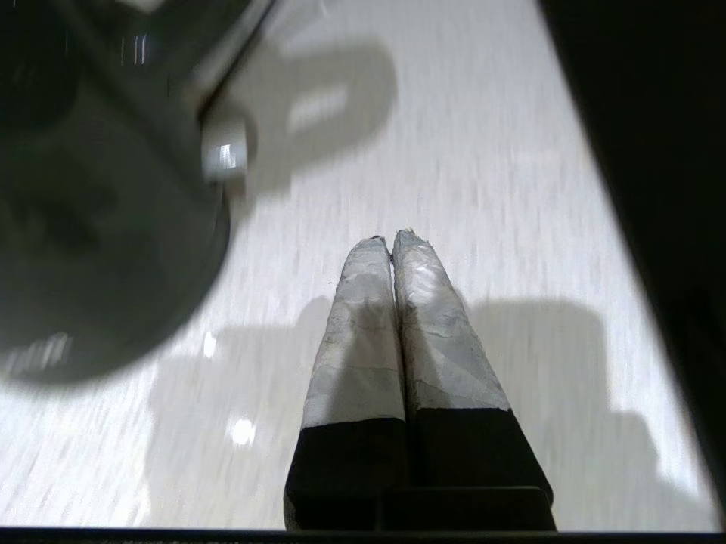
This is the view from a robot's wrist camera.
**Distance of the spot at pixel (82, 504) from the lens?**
Approximately 174 millimetres

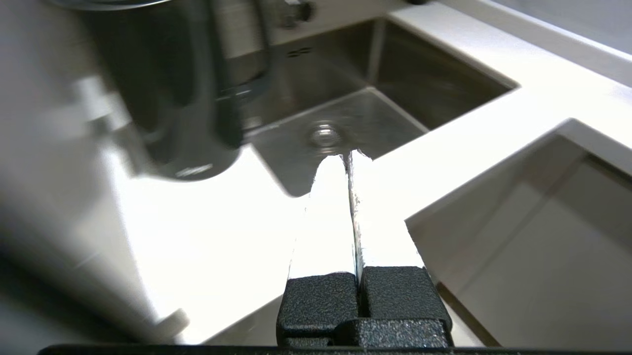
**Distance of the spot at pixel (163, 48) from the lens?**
Approximately 310 millimetres

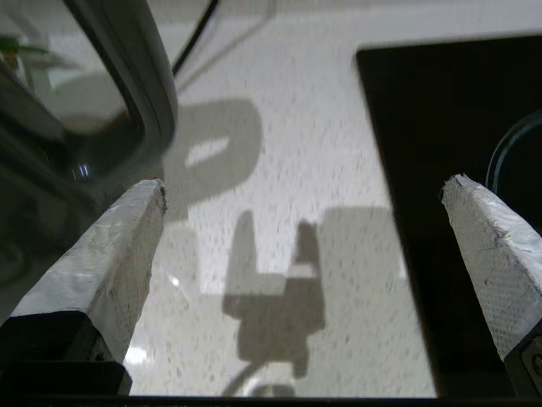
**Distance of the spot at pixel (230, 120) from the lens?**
Approximately 277 millimetres

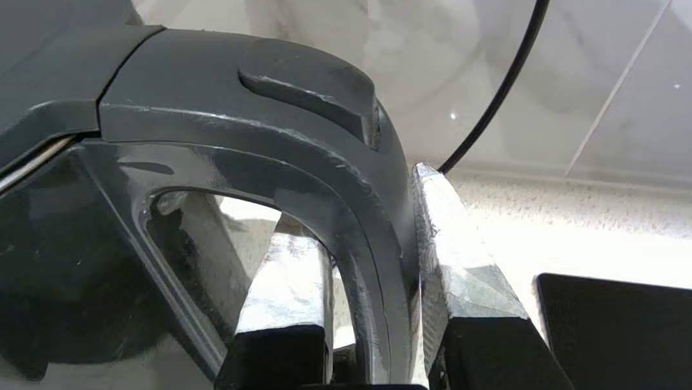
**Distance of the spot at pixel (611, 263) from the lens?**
Approximately 325 millimetres

